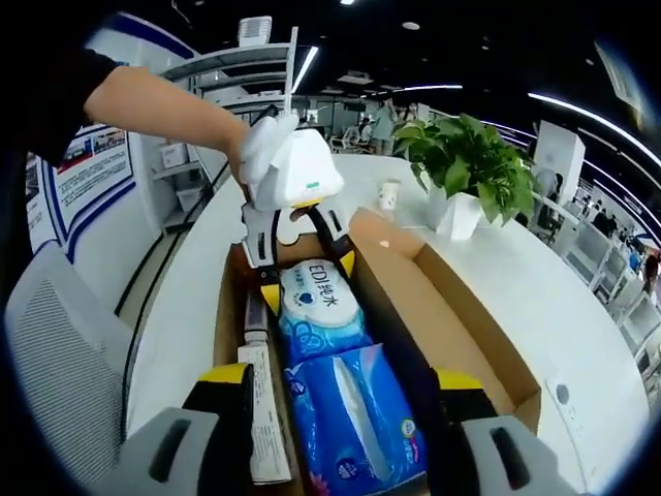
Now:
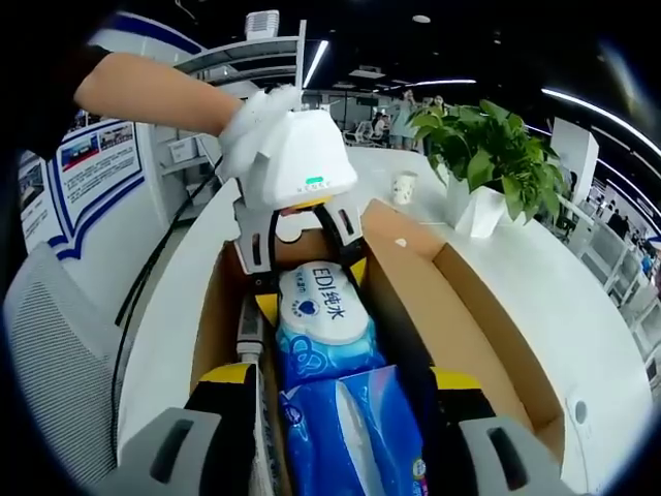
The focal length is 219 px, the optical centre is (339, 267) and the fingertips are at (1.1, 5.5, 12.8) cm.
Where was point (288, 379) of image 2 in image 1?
[292, 358]
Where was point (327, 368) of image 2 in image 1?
[326, 347]
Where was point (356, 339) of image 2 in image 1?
[348, 322]
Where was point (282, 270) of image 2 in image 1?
[282, 268]
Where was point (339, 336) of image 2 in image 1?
[334, 320]
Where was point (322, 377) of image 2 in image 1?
[322, 354]
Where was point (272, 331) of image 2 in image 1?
[275, 319]
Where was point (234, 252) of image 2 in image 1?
[242, 250]
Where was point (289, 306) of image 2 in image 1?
[291, 297]
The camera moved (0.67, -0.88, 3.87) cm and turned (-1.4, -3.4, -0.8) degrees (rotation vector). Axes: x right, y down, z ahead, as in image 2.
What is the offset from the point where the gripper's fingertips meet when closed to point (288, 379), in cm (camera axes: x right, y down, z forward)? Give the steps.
In image 1: (292, 358)
Lens distortion: too large to triangulate
Depth ≈ 15.1 cm
Right of the camera ≈ -4.0 cm
Down from the camera ≈ 8.8 cm
From the fingertips = (right, down, depth) - fingertips = (-4.0, 8.8, 15.1) - (1.1, 5.5, 12.8) = (-5.1, 3.3, 2.3) cm
Between the fingers? no
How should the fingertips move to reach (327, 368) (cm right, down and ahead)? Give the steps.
In image 1: (326, 347)
Lens distortion: too large to triangulate
Depth ≈ 15.5 cm
Right of the camera ≈ -0.9 cm
Down from the camera ≈ 7.8 cm
From the fingertips = (right, down, depth) - fingertips = (-0.9, 7.8, 15.5) - (1.1, 5.5, 12.8) = (-2.0, 2.3, 2.7) cm
Between the fingers? no
